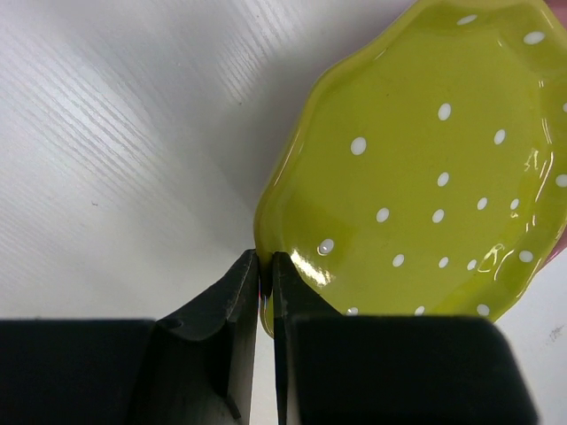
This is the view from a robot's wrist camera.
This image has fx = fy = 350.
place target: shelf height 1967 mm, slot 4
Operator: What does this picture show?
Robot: A black gripper is at the edge of a shiny yellow-green dish with white dots, on a pale surface.
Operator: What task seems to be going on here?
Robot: The gripper seems to be grasping or moving a dish by its rim.
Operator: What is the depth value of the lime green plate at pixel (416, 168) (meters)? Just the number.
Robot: 0.165
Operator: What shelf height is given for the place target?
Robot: The shelf height given is 1967 mm.
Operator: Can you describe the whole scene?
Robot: A glossy yellow-green dish with white spots and a wavy rim fills much of the right side, with the dark jaws of a gripper at its edge. Something pink shows partly from behind the dish. The surface around them is pale, with faint streaks like wood grain.
